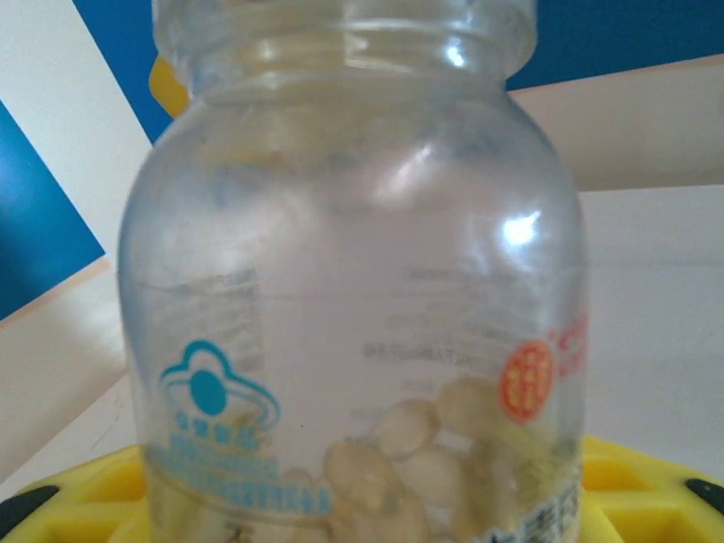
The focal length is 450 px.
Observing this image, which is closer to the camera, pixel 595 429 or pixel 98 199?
pixel 595 429

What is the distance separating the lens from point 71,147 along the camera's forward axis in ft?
1.614

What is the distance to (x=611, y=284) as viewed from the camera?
1.337 ft

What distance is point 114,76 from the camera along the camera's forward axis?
1.735 feet

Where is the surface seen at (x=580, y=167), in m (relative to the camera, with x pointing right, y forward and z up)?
(0.298, 0.604, 0.140)

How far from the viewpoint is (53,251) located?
18.86 inches

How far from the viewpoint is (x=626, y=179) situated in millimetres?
583

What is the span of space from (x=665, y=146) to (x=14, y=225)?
74.2cm

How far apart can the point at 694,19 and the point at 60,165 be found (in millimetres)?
700

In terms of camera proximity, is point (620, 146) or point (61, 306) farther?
point (620, 146)

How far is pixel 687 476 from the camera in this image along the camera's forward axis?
6.0 centimetres

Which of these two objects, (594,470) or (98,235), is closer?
(594,470)

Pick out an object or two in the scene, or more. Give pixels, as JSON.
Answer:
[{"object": "small round clear glass vial", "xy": [352, 284]}]

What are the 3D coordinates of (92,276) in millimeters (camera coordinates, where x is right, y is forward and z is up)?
(-314, 512, -7)

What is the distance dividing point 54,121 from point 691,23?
693mm

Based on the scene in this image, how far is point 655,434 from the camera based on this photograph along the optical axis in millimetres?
281

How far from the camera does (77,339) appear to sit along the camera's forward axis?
499 millimetres

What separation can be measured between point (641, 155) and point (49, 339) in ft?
2.404
